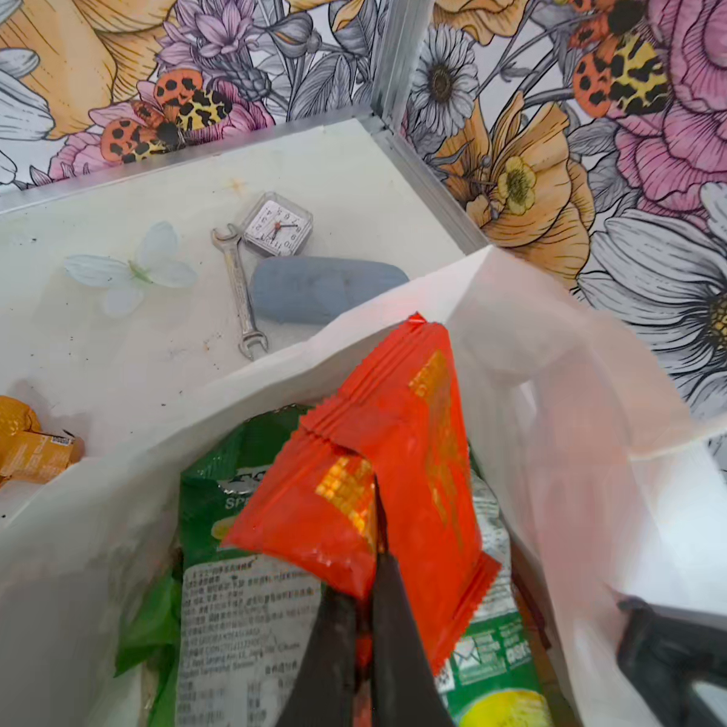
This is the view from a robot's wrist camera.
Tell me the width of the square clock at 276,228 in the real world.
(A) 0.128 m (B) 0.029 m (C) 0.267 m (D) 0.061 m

(D) 0.061 m

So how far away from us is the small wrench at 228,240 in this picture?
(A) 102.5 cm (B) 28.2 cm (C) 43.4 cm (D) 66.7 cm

(C) 43.4 cm

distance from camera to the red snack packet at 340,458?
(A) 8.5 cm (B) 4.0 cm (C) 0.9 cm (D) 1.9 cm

(A) 8.5 cm

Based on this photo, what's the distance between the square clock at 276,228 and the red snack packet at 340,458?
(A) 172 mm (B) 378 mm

(B) 378 mm

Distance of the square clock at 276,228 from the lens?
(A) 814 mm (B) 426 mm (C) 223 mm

(B) 426 mm

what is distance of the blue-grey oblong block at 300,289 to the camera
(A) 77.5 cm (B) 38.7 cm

(B) 38.7 cm

